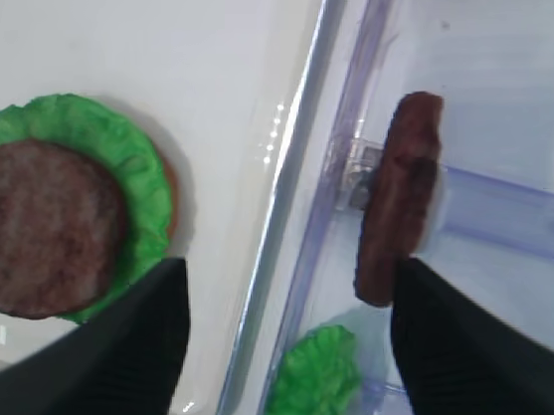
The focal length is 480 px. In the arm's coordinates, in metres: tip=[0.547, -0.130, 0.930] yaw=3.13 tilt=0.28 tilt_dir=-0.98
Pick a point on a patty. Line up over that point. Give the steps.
Patty: pixel (48, 214)
Where the gripper would land: (330, 196)
Offset right in the image ≈ -0.134 m
Offset up in the image ≈ -0.006 m
Image right, in the arm's axes = (cos(yaw), sin(yaw)) = (cos(3.13), sin(3.13)) = (-1.000, 0.012)
Image up, in the arm's axes = (-sin(yaw), cos(yaw)) = (-0.012, -1.000)
Move = offset right * image right + offset up * image up = -0.134 * (-1.000, 0.012) + (-0.006) * (-0.012, -1.000) = (0.134, 0.004) m
Target = tip + move = (0.547, -0.130) + (0.134, 0.004) = (0.681, -0.126) m
Length of the move = sqrt(0.134^2 + 0.004^2) = 0.134 m
Lined up before moving (within 0.02 m)? 0.134 >= 0.02, so no
